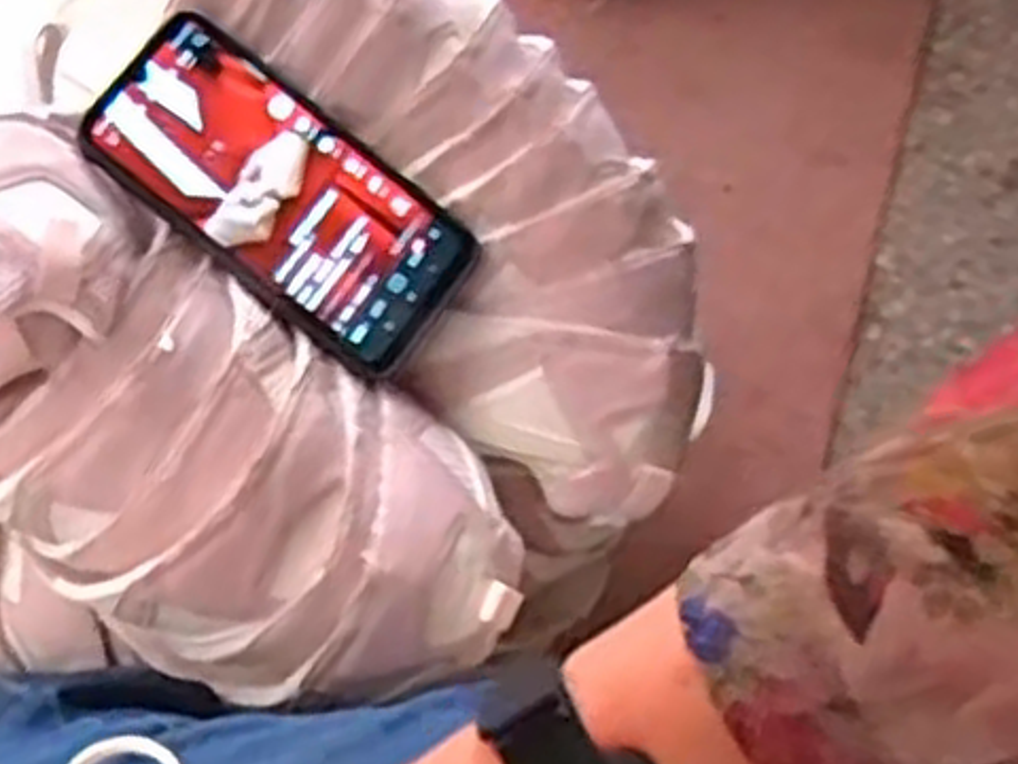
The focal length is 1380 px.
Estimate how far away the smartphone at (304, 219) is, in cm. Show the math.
Opposite edges: (123, 69), (437, 319)
Actual size parallel to the image plane: about 16.8 cm
Size in the image = sqrt((437 - 123)^2 + (319 - 69)^2) = 401 px
Distance = focal length * actual size / size in the image = 1380 * 16.8 / 401 = 57.8 cm
